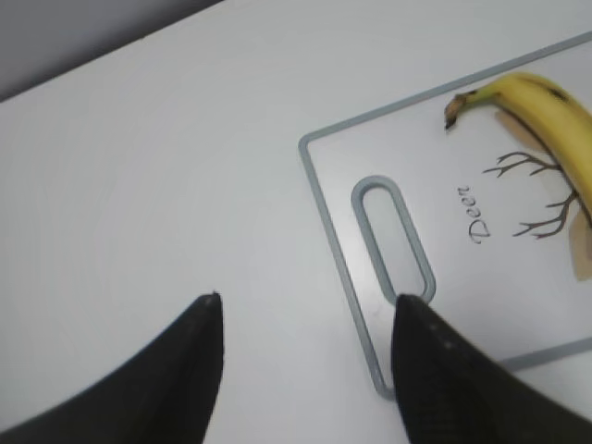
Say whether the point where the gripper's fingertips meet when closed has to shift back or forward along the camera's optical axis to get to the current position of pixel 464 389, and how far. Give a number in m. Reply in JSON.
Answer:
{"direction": "back", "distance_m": 0.044}

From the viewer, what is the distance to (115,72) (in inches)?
18.37

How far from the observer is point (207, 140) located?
422 mm

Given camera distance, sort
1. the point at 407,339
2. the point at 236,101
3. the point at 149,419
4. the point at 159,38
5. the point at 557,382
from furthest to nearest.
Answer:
the point at 159,38 → the point at 236,101 → the point at 557,382 → the point at 407,339 → the point at 149,419

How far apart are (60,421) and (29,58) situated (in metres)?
0.49

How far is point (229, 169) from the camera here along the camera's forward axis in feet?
1.34

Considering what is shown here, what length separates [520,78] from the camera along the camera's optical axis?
34.1 centimetres

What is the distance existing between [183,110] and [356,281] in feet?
0.76

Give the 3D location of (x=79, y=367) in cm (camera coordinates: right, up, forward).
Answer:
(-18.9, -14.0, 39.4)

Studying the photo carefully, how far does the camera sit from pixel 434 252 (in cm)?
34.8

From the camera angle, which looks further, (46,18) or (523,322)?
(46,18)

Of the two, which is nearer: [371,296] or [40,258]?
[371,296]

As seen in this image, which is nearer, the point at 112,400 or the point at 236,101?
the point at 112,400

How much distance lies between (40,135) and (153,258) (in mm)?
191

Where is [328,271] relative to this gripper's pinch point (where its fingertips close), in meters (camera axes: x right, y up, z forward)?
(0.022, -0.021, 0.245)

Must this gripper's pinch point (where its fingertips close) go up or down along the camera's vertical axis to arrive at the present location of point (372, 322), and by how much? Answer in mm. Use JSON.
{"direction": "down", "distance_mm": 57}

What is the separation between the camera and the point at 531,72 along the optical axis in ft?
1.21

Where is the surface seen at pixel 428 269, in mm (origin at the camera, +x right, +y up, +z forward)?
(99, -49, 345)

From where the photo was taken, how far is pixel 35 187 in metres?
0.45

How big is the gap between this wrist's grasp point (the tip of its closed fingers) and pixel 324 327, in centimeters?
24.4

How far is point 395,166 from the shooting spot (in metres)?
0.37

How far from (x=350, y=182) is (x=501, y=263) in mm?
130

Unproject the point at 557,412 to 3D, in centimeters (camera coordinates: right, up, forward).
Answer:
(3.9, -3.1, 6.9)

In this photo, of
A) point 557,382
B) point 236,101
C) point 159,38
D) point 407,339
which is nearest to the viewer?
point 407,339

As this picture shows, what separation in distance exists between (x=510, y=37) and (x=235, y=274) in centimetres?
30.2

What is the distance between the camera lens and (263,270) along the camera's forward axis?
0.38m
